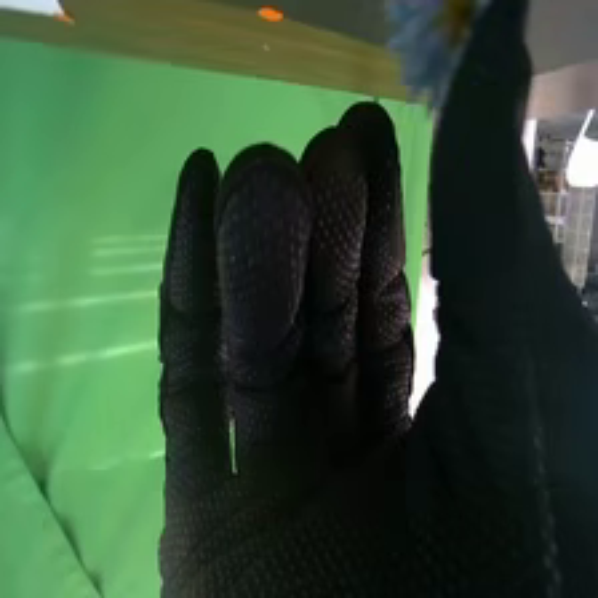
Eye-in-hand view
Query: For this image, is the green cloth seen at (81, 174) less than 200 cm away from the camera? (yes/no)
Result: Yes.
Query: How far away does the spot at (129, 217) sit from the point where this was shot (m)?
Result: Roughly 1.016 m.
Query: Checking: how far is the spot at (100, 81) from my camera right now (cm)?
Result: Roughly 93.2 cm.
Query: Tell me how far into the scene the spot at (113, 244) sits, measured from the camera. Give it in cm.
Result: Roughly 100.4 cm.
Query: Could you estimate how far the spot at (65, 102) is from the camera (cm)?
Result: Roughly 90.2 cm.
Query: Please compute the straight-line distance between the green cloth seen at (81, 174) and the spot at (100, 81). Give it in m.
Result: Roughly 0.175 m.
